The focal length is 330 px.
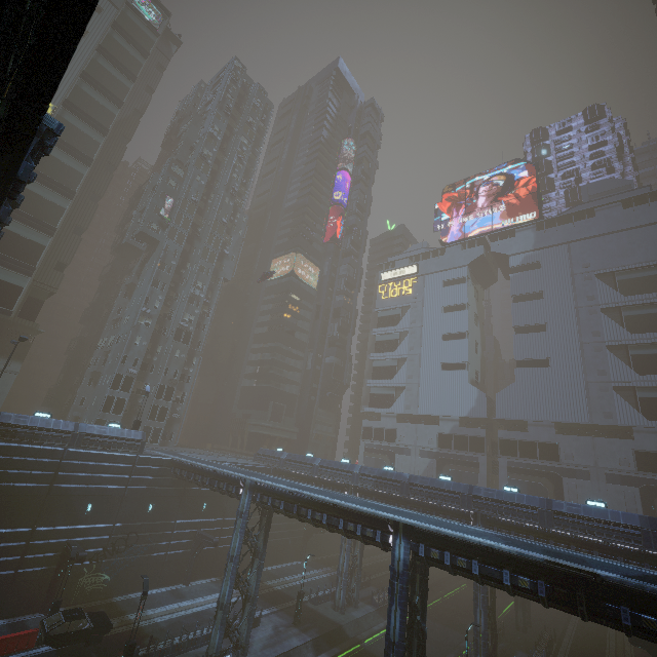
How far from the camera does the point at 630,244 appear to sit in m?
50.8

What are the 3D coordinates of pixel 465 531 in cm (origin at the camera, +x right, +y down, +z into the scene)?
(735, 1088, 1762)

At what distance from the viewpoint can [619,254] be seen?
51219mm

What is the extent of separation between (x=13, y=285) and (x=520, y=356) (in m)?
71.9

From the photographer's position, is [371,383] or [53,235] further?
[371,383]

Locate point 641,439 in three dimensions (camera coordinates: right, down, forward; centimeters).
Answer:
(4035, 1438, 4241)

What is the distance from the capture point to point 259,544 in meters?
27.2

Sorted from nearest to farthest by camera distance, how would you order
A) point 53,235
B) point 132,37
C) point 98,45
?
point 53,235 < point 98,45 < point 132,37

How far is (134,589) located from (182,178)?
187 feet

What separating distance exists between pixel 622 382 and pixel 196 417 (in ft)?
242

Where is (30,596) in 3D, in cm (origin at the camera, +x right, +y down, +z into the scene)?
(-2322, 2090, 2558)

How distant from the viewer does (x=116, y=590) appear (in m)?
29.9

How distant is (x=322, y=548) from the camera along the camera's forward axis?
51125 millimetres

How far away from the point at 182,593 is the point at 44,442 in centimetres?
1956

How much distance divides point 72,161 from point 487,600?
6856cm

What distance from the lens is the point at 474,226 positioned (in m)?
68.9

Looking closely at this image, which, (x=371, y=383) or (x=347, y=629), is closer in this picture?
(x=347, y=629)

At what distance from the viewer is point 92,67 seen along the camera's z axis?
4866 centimetres

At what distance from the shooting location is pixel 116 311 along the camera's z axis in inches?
2140

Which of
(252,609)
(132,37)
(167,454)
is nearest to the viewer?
(252,609)

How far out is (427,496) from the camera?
31797mm

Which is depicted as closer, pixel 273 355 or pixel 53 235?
pixel 53 235

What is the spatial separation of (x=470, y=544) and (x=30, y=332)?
182ft
